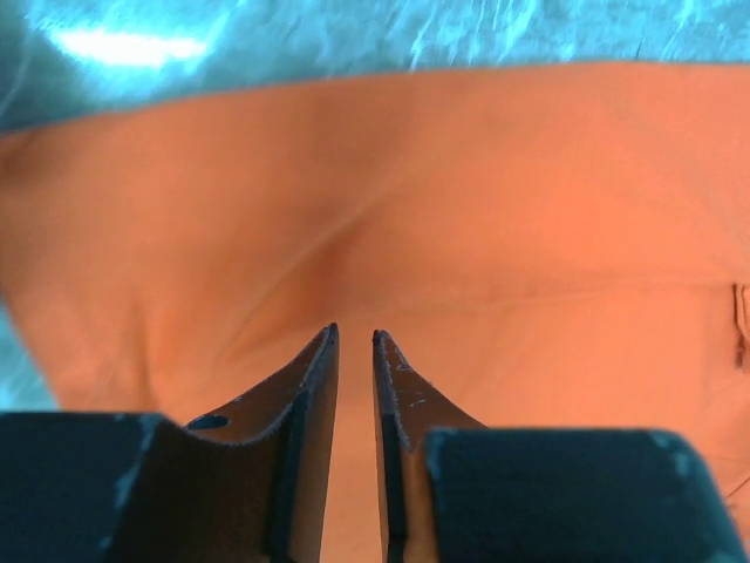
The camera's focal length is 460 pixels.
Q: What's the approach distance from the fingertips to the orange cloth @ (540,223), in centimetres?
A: 8.0cm
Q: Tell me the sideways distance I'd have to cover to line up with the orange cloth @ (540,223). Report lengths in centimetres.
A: right 8.4cm
